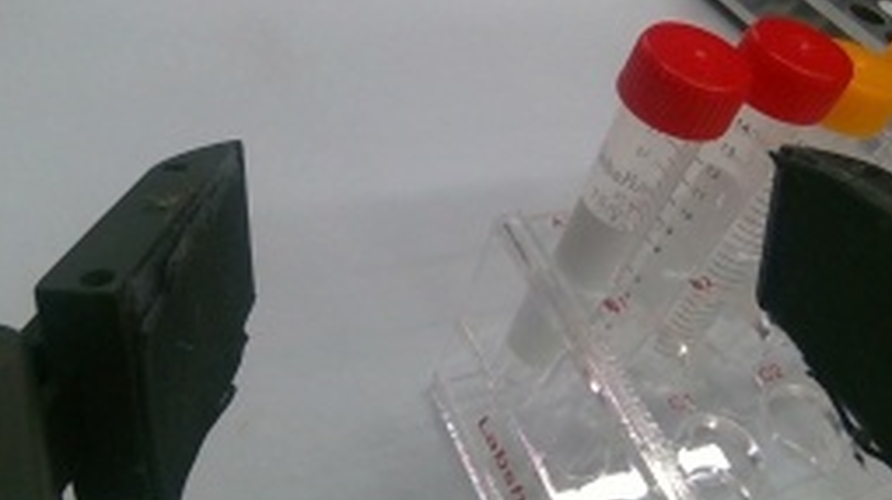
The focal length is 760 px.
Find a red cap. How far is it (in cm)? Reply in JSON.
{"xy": [683, 75], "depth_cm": 12.5}
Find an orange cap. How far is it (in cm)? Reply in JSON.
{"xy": [876, 92], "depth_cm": 15.0}
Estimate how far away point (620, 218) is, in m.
0.147
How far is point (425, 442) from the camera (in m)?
0.207
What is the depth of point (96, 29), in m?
0.301
